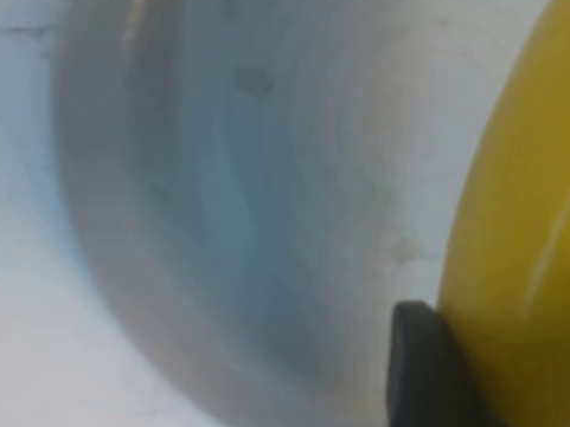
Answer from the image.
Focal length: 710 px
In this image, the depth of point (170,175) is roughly 20.2 centimetres.
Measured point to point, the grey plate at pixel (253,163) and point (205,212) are 2.0 centimetres apart.
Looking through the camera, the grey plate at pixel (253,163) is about 20.1 centimetres away.
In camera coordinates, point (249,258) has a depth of 20.6 centimetres.
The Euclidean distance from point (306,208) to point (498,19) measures 7.2 centimetres.
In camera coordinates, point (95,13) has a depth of 18.6 centimetres.
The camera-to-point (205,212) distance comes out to 20.4 centimetres.
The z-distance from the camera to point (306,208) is 20.3 centimetres.
